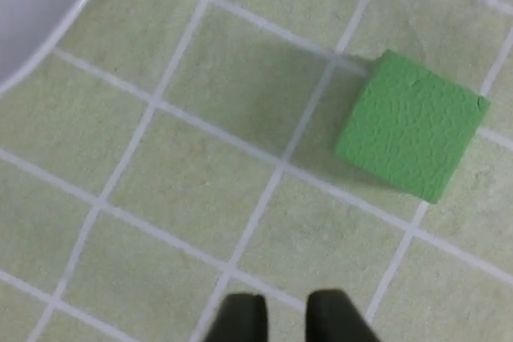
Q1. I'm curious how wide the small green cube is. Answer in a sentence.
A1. The small green cube is roughly 3.4 cm across.

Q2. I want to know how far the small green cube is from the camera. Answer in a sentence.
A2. Measured from the camera, the small green cube is 23.2 cm away.

